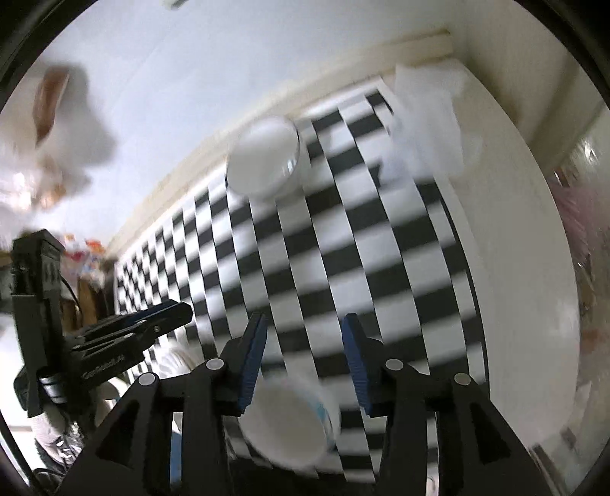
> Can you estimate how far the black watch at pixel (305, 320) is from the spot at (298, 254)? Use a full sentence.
I don't see a black watch.
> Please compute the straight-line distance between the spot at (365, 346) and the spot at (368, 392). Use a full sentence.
Measured in 3D, the distance from the spot at (365, 346) to the spot at (368, 392) is 2.5 centimeters.
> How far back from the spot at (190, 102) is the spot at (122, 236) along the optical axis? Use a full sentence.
Taking the spot at (190, 102) as the reference, the spot at (122, 236) is farther away by 26.8 centimeters.
